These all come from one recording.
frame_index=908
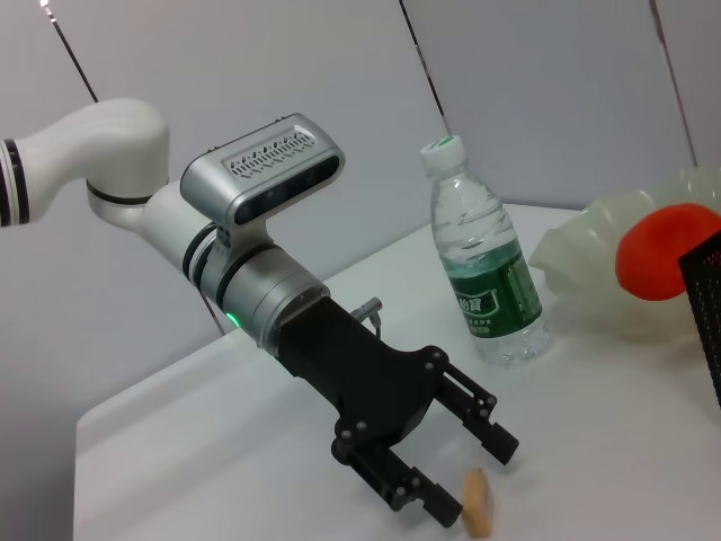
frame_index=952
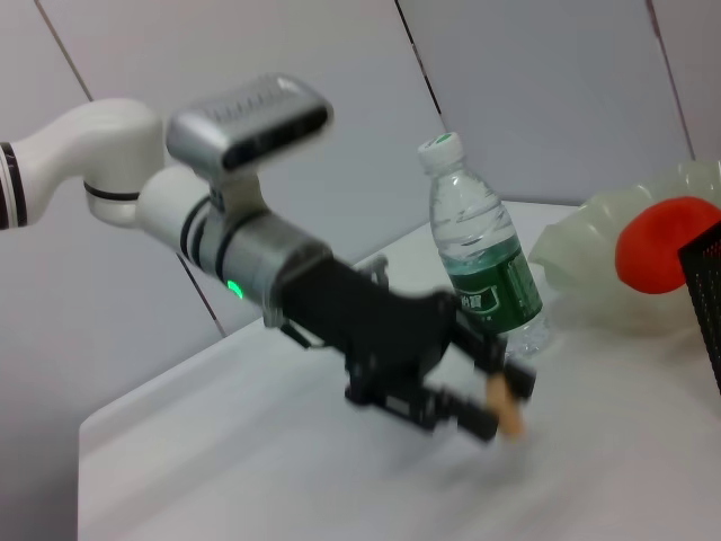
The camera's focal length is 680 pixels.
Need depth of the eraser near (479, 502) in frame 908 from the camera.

14.7 inches

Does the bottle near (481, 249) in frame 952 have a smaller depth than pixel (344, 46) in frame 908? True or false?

true

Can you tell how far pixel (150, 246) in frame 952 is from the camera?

33.4 inches

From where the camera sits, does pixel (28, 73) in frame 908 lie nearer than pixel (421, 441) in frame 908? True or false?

false

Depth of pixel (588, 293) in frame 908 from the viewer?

20.7 inches

